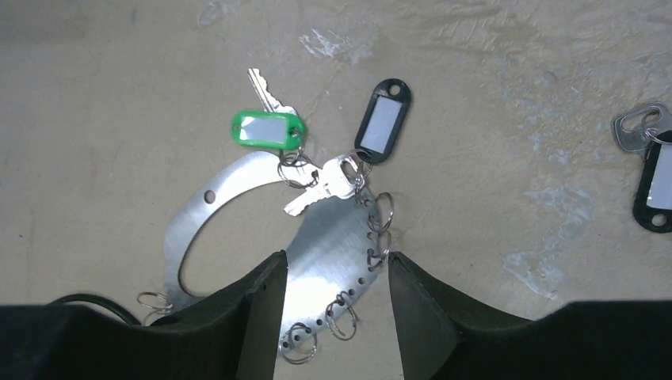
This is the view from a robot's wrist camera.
* **the silver key at (272, 103) camera distance:** 21.2 cm
* **L/R of the silver key at (272, 103) w.r.t. gripper:** Left
